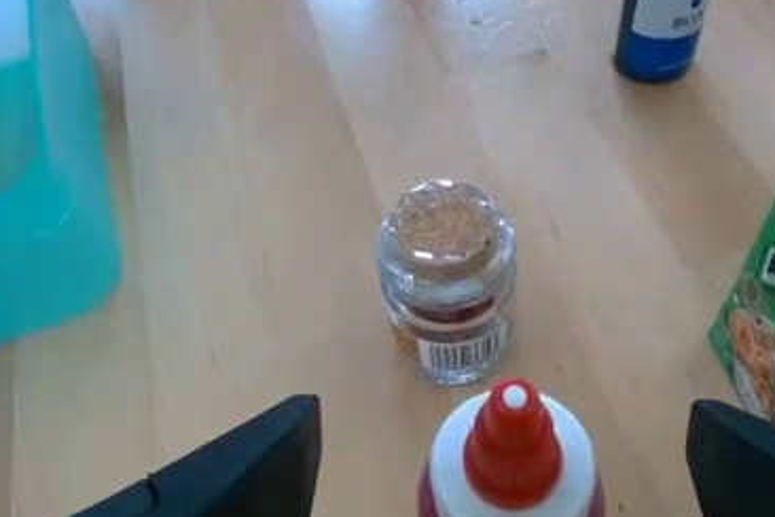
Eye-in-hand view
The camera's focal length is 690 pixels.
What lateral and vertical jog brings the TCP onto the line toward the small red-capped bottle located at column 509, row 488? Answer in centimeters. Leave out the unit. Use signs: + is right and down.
0.1, 0.5

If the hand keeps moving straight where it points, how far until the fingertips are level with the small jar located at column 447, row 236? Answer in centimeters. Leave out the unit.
8.1

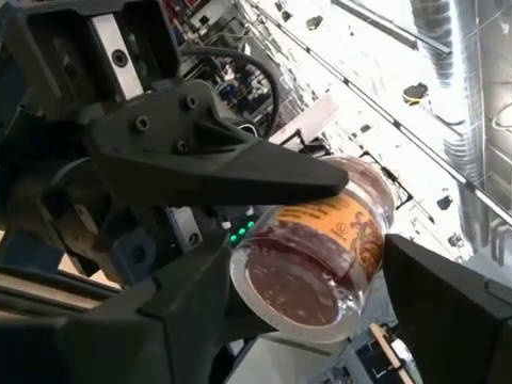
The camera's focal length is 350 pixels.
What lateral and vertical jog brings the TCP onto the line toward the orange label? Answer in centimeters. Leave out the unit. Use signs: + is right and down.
0.6, -1.5

